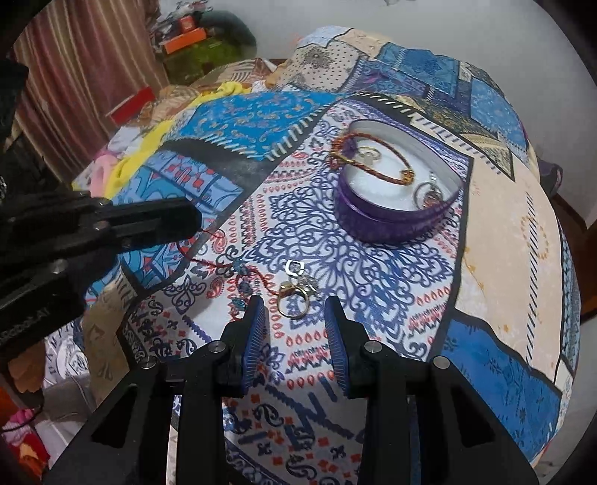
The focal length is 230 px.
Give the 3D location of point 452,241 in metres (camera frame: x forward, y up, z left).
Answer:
(0.138, 0.004, -0.117)

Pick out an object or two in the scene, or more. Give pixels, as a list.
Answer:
- gold ring (293, 304)
- red-gold braided bracelet (373, 160)
- red string bracelet (238, 276)
- curtain (93, 67)

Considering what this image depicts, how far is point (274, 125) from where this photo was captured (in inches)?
9.24

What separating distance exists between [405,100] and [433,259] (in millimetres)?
222

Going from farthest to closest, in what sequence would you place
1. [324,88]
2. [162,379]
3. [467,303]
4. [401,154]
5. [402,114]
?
[324,88] > [402,114] > [401,154] > [467,303] > [162,379]

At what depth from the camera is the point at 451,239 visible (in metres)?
0.139

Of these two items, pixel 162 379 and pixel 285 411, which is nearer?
pixel 162 379

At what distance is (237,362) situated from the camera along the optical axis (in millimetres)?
72

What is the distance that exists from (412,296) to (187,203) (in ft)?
0.420

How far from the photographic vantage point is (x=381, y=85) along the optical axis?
0.406m

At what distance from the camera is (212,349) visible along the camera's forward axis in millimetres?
75

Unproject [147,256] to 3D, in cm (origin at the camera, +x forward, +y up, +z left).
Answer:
(16.4, -0.8, 11.8)

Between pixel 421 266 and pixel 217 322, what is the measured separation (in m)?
0.130

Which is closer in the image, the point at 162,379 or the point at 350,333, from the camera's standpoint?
the point at 162,379

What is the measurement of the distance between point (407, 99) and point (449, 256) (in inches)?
8.89

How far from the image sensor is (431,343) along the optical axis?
99 mm

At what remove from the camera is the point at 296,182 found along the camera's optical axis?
18.7cm

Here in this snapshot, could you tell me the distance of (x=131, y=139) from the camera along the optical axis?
2.012 ft
